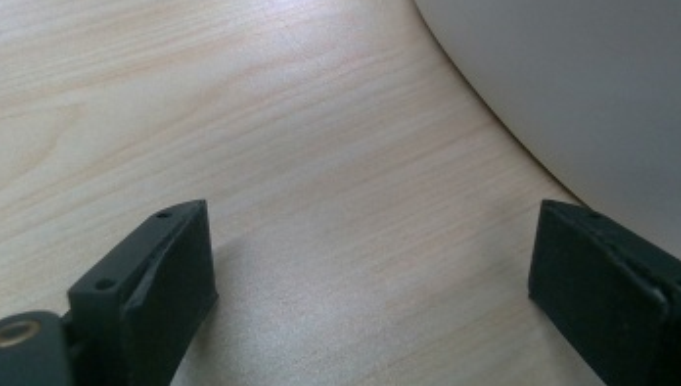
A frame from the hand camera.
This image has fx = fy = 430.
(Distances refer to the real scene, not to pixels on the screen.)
Measured point to point, the spot at (586, 145) and the spot at (503, 271) are 4cm apart.
Relative to the camera, the spot at (427, 265) sits at a depth of 11cm.
Of the two, the spot at (503, 271) and the spot at (182, 63), the one nearest the camera is the spot at (503, 271).
The depth at the spot at (599, 326) is 7cm.
